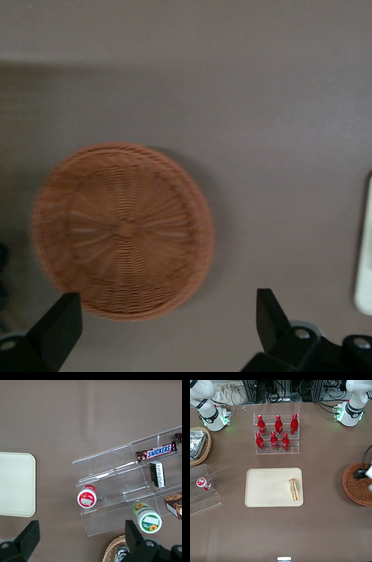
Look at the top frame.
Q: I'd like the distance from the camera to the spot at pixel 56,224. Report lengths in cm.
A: 53 centimeters
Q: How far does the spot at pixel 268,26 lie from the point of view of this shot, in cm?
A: 46 centimeters
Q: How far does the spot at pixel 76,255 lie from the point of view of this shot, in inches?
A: 21 inches
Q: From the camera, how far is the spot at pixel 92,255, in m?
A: 0.54 meters
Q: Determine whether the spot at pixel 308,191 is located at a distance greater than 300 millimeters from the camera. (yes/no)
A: Yes
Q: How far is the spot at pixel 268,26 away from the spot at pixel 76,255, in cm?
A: 50 centimeters
